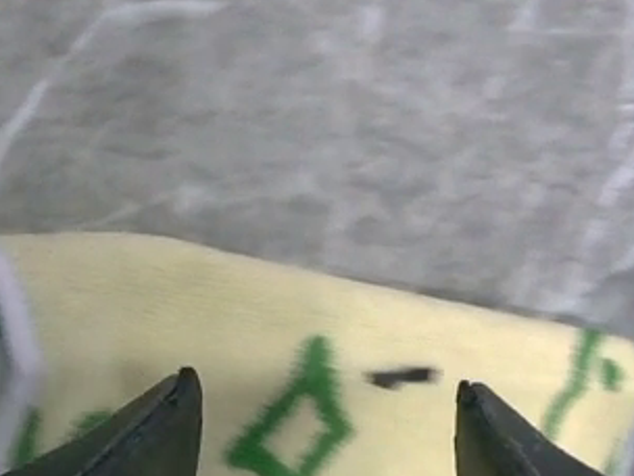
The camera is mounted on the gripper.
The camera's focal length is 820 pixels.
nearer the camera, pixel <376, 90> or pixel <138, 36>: Pixel <138, 36>.
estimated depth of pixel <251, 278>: 0.196 m.
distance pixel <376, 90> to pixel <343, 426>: 0.094 m.
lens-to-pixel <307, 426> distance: 0.206 m.
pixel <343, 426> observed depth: 0.212 m.
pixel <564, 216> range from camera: 0.291 m.
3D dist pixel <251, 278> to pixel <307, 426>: 0.041 m.
